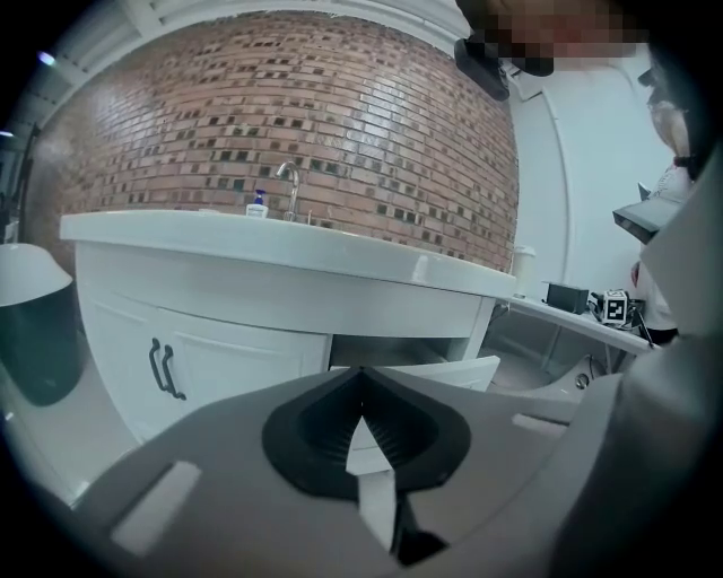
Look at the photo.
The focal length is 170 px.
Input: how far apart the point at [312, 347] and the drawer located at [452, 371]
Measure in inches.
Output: 7.8 in
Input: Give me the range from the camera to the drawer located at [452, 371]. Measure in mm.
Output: 190 mm
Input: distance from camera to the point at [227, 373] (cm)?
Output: 21.5 cm
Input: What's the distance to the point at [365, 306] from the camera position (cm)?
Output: 24.2 cm
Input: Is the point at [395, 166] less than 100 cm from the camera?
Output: yes
